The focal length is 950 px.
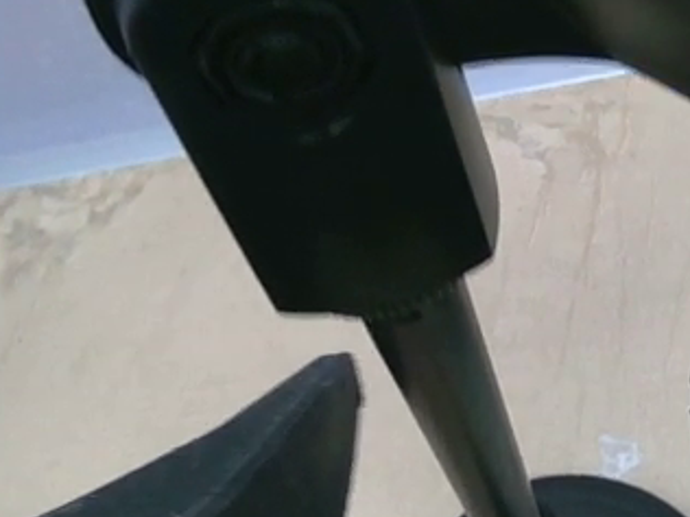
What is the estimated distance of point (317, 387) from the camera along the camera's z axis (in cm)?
13.1

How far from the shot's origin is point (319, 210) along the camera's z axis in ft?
0.242

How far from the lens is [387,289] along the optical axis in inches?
3.19

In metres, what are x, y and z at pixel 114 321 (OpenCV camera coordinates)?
(-0.095, 0.027, 0.430)

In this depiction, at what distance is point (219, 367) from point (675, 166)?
20.7 centimetres

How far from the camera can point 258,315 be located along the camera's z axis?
1.344 feet

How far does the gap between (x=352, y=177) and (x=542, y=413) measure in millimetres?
292

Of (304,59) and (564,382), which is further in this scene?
(564,382)

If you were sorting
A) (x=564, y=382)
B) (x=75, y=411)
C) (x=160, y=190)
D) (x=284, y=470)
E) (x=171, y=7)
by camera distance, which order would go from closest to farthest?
(x=171, y=7)
(x=284, y=470)
(x=564, y=382)
(x=75, y=411)
(x=160, y=190)

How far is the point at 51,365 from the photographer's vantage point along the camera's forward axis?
0.427 m

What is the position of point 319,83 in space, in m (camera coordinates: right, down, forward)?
(-0.001, -0.012, 0.065)

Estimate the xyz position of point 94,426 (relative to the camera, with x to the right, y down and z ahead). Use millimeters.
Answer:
(-97, 67, 404)

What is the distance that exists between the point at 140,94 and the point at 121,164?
36mm

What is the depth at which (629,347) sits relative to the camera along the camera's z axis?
35.0 cm

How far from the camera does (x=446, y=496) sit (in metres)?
0.343

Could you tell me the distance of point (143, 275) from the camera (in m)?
0.438

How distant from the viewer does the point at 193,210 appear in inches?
17.76

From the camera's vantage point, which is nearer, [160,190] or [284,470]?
[284,470]

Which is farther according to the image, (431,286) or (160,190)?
(160,190)

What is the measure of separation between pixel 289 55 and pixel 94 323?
0.384m

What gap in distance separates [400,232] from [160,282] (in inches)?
14.44

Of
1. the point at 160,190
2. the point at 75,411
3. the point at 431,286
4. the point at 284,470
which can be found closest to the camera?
the point at 431,286

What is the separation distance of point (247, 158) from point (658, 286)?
318 millimetres
